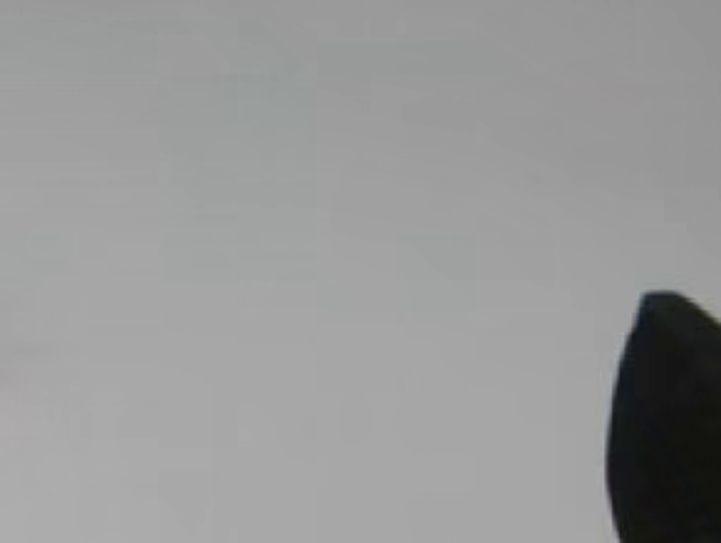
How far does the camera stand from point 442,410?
0.343 metres

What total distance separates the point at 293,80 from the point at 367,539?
159 millimetres

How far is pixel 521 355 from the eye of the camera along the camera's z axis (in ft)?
1.164

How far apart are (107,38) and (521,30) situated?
0.477 feet

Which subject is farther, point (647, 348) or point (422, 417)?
point (422, 417)

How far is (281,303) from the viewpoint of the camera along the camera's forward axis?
35.6cm

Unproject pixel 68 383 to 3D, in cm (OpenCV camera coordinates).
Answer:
(-8.0, 3.0, 33.6)

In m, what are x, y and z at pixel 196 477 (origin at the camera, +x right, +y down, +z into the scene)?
(-0.043, 0.053, 0.325)

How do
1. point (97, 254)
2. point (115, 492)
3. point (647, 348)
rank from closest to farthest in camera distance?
point (647, 348)
point (115, 492)
point (97, 254)

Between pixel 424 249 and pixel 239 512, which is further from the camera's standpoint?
pixel 424 249

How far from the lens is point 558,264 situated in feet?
1.227

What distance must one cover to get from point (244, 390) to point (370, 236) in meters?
0.065

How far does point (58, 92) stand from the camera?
1.287 ft

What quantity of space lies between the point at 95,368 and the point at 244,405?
4.3cm

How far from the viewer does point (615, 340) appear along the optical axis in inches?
14.20

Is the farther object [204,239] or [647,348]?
[204,239]

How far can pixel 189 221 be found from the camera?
1.209 ft

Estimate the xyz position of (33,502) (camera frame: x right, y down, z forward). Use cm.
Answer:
(-8.4, 5.8, 31.7)

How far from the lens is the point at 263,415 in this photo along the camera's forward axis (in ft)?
1.104

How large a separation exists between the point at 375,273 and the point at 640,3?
159 millimetres

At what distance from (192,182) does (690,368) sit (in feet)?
0.937

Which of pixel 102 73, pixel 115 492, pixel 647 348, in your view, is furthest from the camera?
pixel 102 73

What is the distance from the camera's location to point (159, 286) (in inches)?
14.00
